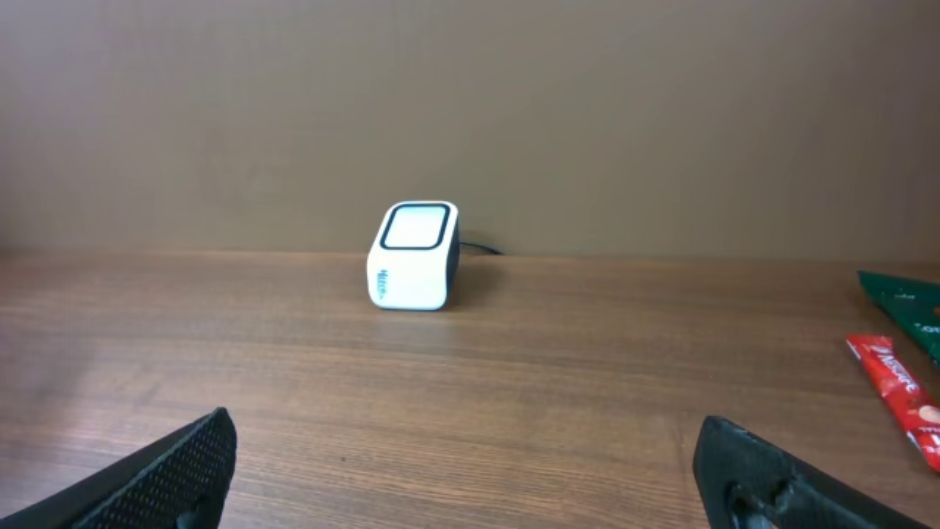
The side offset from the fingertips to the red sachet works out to 12.4 inches to the right.
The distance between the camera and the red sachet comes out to 13.4 inches.
